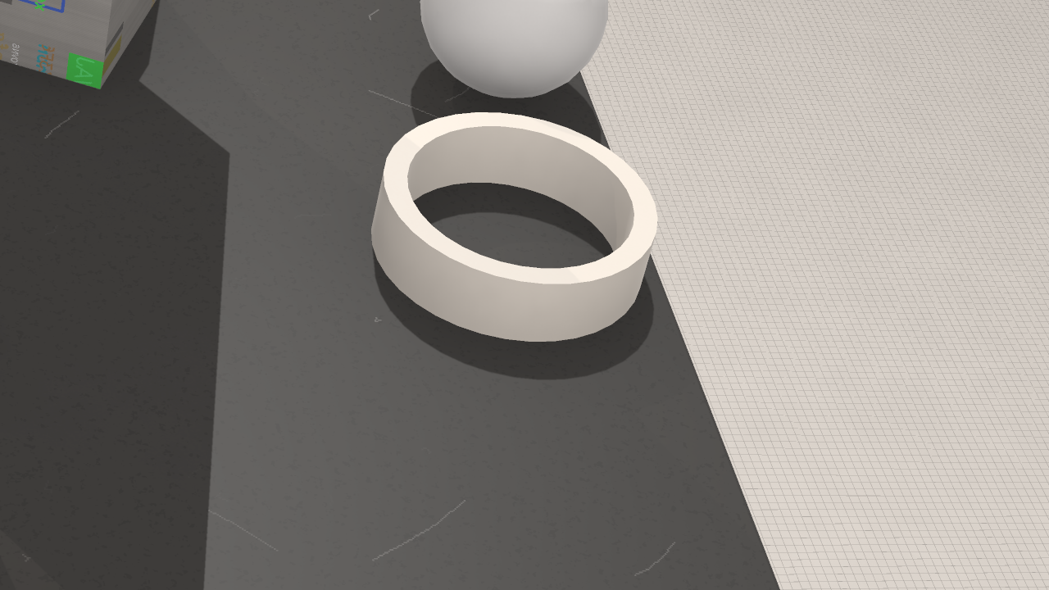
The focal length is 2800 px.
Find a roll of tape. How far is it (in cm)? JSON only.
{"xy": [493, 283], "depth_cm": 88.3}
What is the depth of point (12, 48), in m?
0.954
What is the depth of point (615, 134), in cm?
262.8
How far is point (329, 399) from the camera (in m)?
0.856
